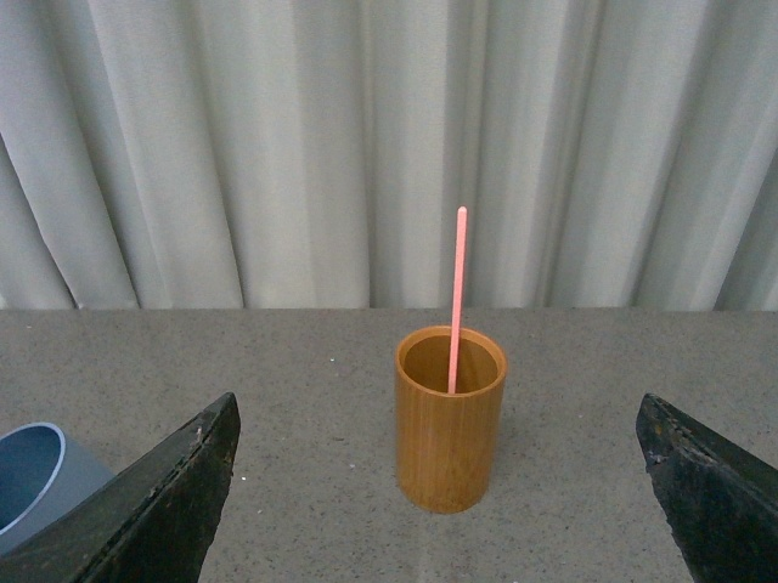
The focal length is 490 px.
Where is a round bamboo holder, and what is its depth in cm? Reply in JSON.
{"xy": [450, 439], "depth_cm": 34.1}
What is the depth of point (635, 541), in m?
0.367
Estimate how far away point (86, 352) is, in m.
0.572
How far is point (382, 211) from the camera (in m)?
0.615
